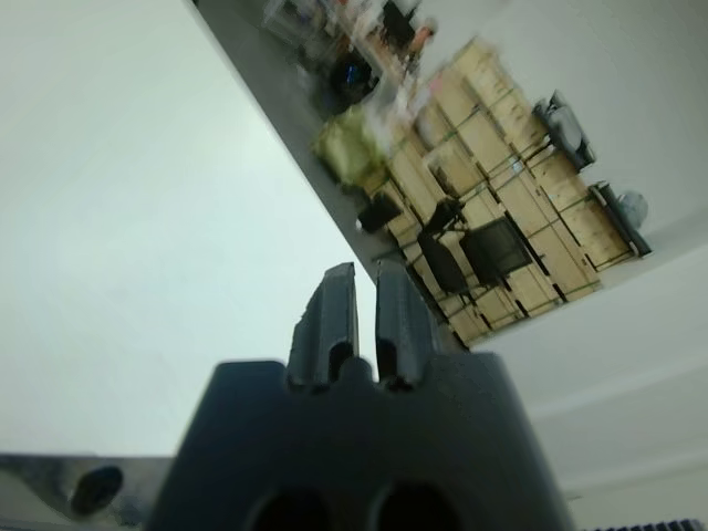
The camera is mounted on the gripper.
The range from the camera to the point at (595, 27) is 2.6 meters.
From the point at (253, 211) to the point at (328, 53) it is 4.0 meters.
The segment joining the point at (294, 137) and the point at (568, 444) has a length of 3.2 meters.
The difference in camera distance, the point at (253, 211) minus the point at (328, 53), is -3.1 meters.
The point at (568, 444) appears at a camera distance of 2.6 meters.
